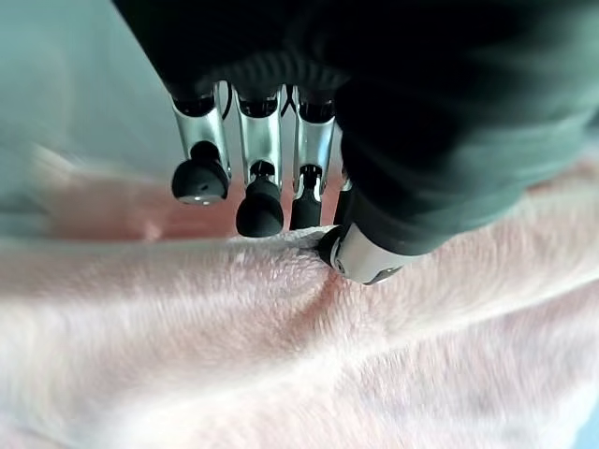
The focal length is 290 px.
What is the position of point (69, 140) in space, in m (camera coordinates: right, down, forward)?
(-0.158, -0.068, 0.195)

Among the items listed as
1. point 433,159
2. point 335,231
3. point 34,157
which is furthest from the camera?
point 34,157

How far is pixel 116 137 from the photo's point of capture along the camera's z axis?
19.5cm

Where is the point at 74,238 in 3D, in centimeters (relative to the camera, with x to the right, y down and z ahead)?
(-15.3, -0.3, 19.4)

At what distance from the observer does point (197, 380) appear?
14.3 cm

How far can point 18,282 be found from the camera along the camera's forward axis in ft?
0.49

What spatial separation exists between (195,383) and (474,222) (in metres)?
0.14

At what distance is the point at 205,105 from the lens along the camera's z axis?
0.12 meters

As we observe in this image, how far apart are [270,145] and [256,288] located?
0.222 ft

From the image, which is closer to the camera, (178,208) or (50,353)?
(50,353)

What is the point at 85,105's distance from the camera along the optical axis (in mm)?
186

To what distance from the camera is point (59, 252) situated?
6.19 inches

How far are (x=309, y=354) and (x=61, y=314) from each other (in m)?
0.13

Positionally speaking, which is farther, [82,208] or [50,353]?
[82,208]

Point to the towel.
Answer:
(281, 355)

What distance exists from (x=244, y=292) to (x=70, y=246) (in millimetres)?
105

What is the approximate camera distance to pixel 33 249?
6.36 inches

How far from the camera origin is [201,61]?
0.07 metres
